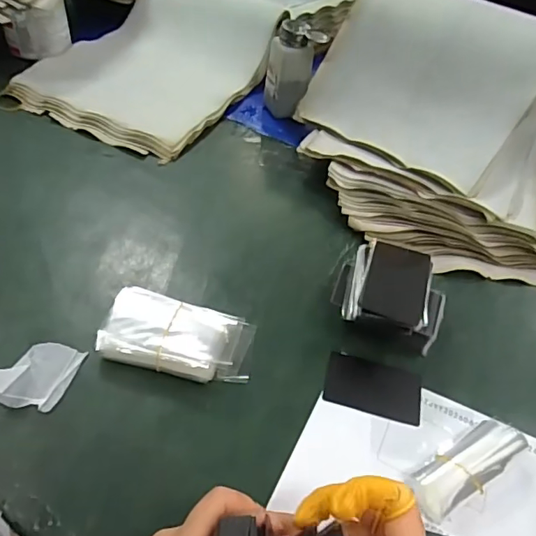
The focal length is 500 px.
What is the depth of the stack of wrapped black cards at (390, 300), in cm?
48.0
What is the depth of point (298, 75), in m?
0.69
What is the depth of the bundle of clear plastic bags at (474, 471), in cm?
39.5
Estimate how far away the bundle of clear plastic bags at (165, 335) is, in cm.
43.8
